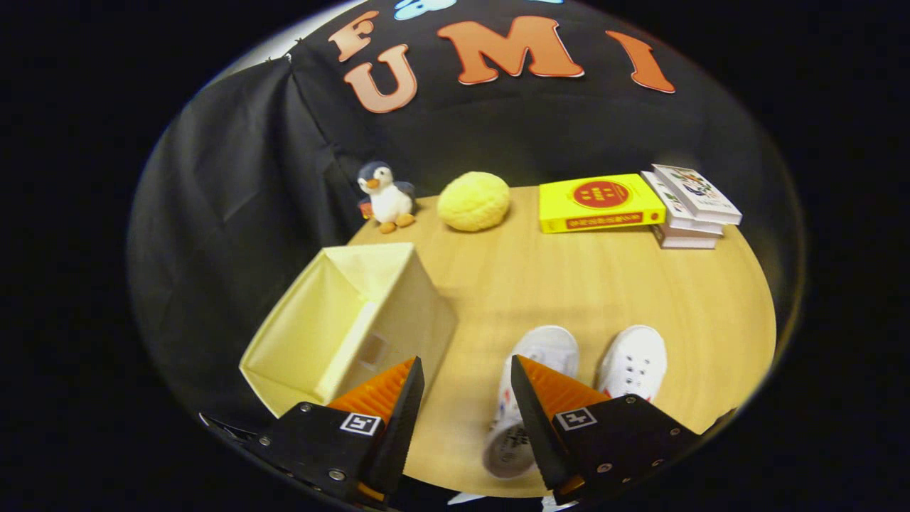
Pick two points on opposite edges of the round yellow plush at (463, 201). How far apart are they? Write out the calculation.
Actual size ~ 15.7 cm
Edges: (438, 201), (509, 201)
Size in pixels = 509 - 438 = 71 px
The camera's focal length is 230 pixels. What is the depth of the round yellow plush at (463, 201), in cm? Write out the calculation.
Depth = focal length * actual size / size in pixels = 230 * 15.7 / 71 = 50.9 cm
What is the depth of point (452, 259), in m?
0.49
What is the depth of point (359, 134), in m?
0.76
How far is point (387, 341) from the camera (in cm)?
20.0
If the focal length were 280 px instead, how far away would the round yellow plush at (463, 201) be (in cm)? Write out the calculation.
Depth = focal length * actual size / size in pixels = 280 * 15.7 / 71 = 61.9 cm
